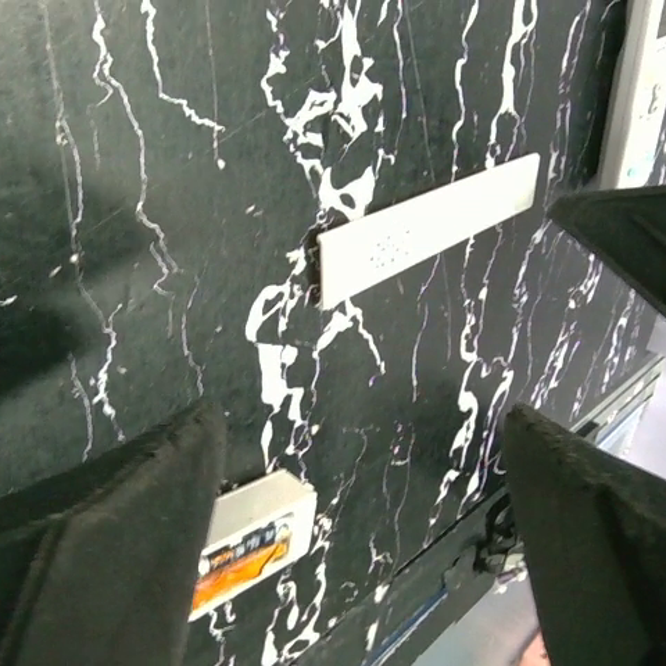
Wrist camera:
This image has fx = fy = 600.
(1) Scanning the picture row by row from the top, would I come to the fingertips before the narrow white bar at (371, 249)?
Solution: no
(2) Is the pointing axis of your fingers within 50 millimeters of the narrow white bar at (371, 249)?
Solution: yes
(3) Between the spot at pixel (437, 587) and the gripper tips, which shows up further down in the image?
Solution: the spot at pixel (437, 587)
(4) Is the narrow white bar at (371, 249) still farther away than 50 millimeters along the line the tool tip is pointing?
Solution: yes
